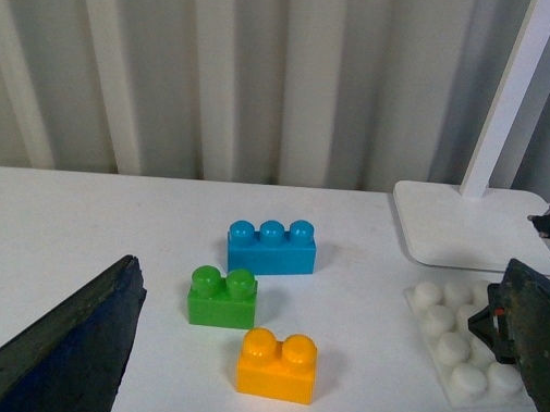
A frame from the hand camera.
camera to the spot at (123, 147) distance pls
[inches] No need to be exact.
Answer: approx. 27 in
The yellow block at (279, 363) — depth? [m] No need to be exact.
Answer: approx. 0.36 m
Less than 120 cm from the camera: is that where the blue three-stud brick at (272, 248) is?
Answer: yes
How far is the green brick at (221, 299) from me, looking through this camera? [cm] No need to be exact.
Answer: approx. 41 cm
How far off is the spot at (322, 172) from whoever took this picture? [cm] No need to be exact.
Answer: approx. 68 cm
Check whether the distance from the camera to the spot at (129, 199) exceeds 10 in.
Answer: yes
